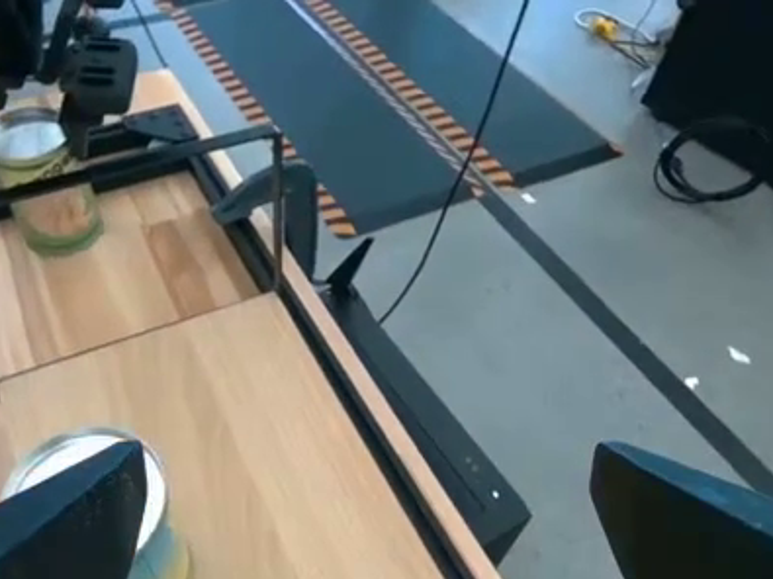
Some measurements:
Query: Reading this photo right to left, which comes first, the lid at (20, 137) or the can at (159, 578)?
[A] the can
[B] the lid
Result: A
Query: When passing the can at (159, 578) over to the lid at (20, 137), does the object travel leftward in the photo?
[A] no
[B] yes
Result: B
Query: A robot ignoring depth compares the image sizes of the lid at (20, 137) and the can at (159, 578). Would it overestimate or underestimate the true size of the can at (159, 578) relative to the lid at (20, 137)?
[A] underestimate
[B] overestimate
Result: B
